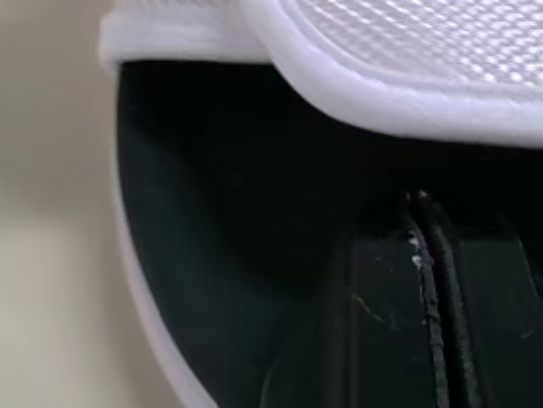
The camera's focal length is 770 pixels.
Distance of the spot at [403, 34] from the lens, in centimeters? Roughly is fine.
8 cm
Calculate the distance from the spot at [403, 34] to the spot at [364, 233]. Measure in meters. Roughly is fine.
0.02 m
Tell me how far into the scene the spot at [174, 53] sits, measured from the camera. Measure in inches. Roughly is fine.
4 in
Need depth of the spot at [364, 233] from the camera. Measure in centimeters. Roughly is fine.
8 cm
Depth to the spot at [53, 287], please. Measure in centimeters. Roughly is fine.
12 cm
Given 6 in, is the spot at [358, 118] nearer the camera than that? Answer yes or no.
yes
